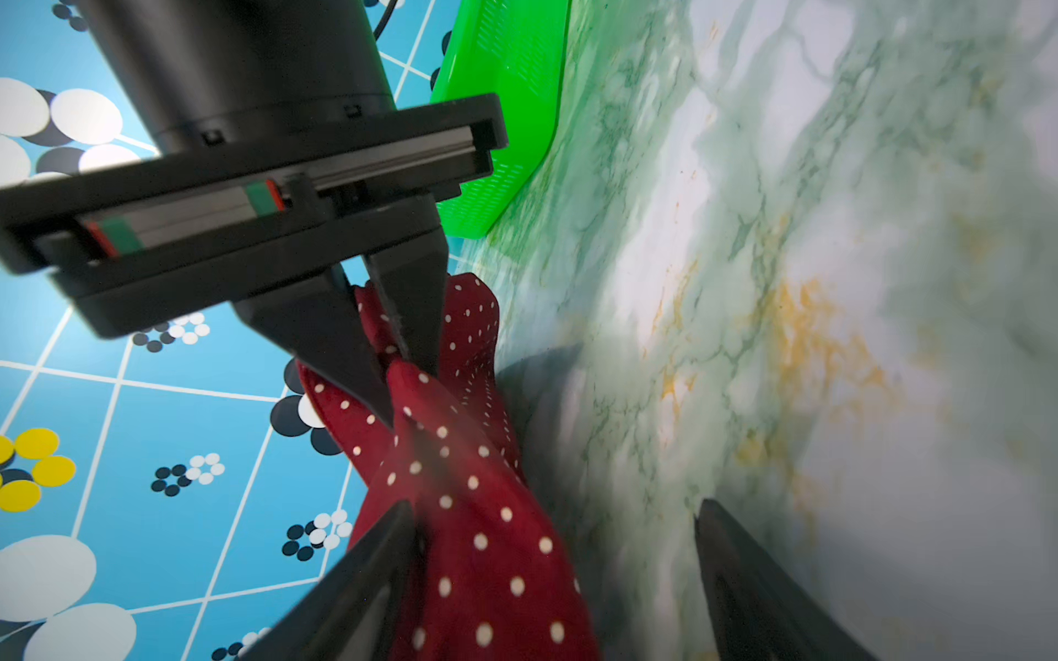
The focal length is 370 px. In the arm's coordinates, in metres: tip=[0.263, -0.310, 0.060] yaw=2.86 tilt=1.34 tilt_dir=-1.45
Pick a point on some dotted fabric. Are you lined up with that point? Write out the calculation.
Dotted fabric: at (494, 602)
Going straight down, the gripper lands at: (545, 521)
Gap right in the picture: about 0.000 m
Gap up in the picture: about -0.016 m
Picture right, in the arm's axes = (cos(yaw), sin(yaw)) = (cos(2.86), sin(2.86)) = (-0.961, 0.278)
Picture up, in the arm's axes = (-sin(yaw), cos(yaw)) = (-0.278, -0.961)
Move = gap right * picture right + gap up * picture up = 0.000 * (-0.961, 0.278) + (-0.016) * (-0.278, -0.961) = (0.004, 0.015) m
Goal = tip + move = (0.263, -0.310) + (0.004, 0.015) = (0.267, -0.295) m
Length of the move = sqrt(0.004^2 + 0.015^2) = 0.016 m
Lined up (within 0.02 m)? 0.016 < 0.02, so yes
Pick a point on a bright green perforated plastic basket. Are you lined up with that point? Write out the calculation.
Bright green perforated plastic basket: at (505, 56)
Going straight down, the gripper lands at: (545, 521)
Gap right in the picture: about -0.028 m
Gap up in the picture: about 0.307 m
Picture right, in the arm's axes = (cos(yaw), sin(yaw)) = (cos(2.86), sin(2.86)) = (-0.961, 0.278)
Picture up, in the arm's axes = (-sin(yaw), cos(yaw)) = (-0.278, -0.961)
Move = gap right * picture right + gap up * picture up = -0.028 * (-0.961, 0.278) + 0.307 * (-0.278, -0.961) = (-0.058, -0.303) m
Goal = tip + move = (0.263, -0.310) + (-0.058, -0.303) = (0.205, -0.613) m
Length of the move = sqrt((-0.058)^2 + (-0.303)^2) = 0.309 m
Lined up (within 0.02 m)? 0.309 >= 0.02, so no
